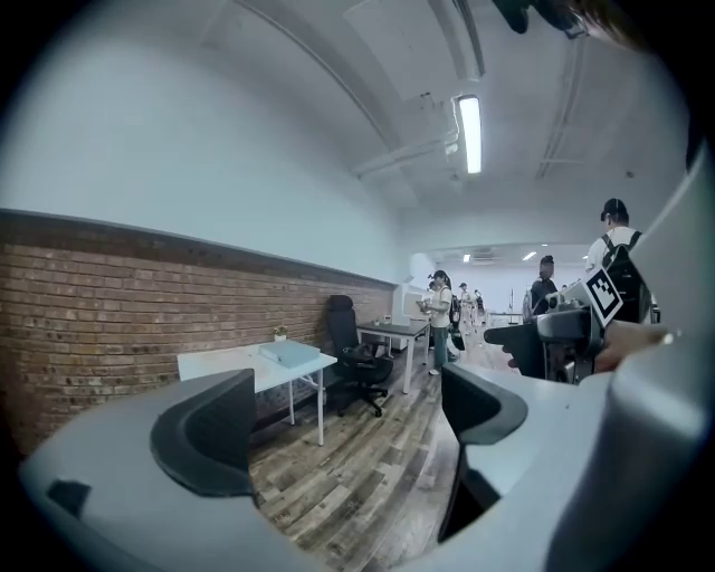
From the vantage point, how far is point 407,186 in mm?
2682

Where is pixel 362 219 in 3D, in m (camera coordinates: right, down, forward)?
(0.136, -0.903, 2.192)

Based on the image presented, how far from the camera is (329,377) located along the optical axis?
1.791 m

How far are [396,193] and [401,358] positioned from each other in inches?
123.72

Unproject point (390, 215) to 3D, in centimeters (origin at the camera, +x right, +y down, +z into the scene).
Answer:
(73.3, -137.4, 307.3)

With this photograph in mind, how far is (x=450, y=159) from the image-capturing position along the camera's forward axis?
1830mm

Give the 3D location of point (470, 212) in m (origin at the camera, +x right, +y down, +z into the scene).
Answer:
(2.256, -1.399, 2.684)

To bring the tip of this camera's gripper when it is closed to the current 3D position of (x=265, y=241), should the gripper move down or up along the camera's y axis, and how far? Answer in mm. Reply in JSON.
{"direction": "up", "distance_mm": 365}

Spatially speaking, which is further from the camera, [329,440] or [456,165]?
[456,165]

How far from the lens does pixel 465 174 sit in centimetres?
196.3

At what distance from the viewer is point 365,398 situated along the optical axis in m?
1.554

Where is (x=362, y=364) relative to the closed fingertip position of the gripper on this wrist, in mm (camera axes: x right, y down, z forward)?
(90, 713, 1441)

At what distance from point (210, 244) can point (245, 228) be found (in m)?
0.245

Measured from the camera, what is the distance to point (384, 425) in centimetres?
123.5

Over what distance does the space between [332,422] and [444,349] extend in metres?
2.019

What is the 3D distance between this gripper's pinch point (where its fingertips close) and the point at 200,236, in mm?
1115

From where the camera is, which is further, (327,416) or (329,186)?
(329,186)

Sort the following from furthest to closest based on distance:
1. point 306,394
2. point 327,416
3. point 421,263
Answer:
point 421,263, point 306,394, point 327,416

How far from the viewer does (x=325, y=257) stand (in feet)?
5.270

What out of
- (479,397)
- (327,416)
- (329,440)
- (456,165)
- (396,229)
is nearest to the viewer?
(479,397)

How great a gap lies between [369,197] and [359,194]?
0.305m

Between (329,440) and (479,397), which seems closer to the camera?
(479,397)

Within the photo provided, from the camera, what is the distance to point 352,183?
2.013 m

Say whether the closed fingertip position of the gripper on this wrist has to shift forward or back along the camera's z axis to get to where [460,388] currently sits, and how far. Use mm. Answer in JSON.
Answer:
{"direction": "back", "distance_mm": 34}

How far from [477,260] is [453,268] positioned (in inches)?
32.83

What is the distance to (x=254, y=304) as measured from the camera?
45.27 inches

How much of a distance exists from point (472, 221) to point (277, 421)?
405.7 cm
